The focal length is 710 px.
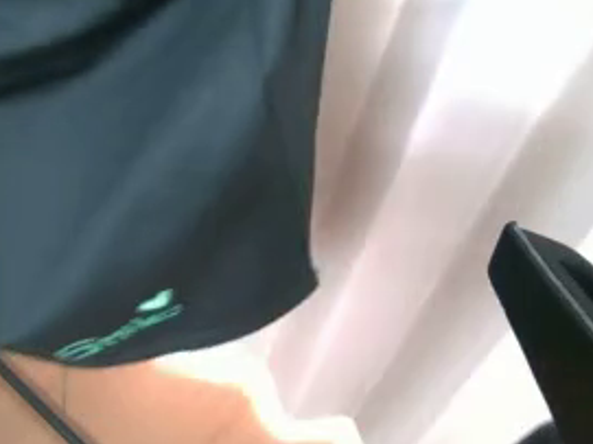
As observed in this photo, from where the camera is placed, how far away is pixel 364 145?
89.2 cm

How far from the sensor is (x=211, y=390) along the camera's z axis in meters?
1.303

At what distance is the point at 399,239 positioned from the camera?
36.83 inches

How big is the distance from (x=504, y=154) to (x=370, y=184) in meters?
0.174

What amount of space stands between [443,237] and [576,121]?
8.55 inches

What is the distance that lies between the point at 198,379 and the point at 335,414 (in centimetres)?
27.6

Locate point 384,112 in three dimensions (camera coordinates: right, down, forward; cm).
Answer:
(9.7, -12.5, 85.3)

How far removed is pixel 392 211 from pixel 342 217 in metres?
0.076

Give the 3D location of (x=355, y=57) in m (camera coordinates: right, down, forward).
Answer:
(0.063, -0.185, 0.836)

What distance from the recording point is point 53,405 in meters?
1.179

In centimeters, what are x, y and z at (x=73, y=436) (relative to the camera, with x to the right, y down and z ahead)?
(-38.4, 37.1, 114.5)

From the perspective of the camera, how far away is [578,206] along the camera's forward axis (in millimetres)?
777

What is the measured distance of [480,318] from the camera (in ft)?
3.053

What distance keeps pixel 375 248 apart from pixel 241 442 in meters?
0.501

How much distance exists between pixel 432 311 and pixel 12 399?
732 millimetres

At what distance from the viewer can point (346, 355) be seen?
1113mm

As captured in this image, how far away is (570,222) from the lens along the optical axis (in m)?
0.787

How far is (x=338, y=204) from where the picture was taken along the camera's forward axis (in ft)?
3.150
